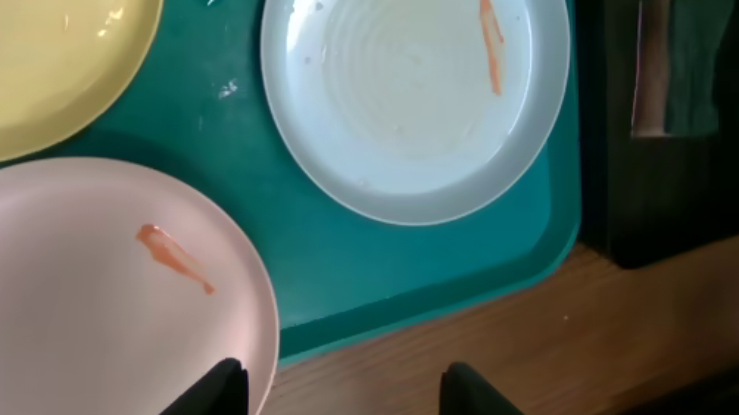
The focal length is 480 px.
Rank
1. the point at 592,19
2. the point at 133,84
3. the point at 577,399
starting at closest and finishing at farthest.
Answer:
the point at 133,84 → the point at 592,19 → the point at 577,399

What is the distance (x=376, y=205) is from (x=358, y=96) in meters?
0.063

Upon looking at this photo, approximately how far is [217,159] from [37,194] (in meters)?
0.086

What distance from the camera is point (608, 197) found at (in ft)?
1.001

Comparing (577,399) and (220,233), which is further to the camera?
(577,399)

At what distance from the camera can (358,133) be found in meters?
0.276

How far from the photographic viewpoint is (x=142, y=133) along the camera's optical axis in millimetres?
239

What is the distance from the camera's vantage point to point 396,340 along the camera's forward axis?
32.0 centimetres

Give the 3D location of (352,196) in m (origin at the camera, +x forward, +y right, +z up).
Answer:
(0.274, -0.010, 0.006)

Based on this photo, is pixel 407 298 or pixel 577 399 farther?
pixel 577 399

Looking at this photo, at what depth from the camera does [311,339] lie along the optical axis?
28.8 cm

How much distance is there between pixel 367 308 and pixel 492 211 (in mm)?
105

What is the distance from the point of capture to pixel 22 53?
0.212 m

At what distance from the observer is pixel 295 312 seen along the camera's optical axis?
0.289 metres

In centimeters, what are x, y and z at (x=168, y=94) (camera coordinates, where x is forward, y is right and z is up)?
(24.0, -10.3, 5.8)

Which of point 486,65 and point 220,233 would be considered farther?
point 486,65

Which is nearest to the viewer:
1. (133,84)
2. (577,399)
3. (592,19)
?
(133,84)

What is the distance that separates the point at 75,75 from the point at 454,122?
20.6cm

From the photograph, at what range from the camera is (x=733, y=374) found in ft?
1.450

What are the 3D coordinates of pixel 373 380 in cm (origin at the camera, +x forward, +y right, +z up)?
(32.0, 0.2, -11.7)

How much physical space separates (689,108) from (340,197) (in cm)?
24.5

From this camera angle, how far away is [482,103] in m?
0.299

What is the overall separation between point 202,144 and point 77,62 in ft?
0.225
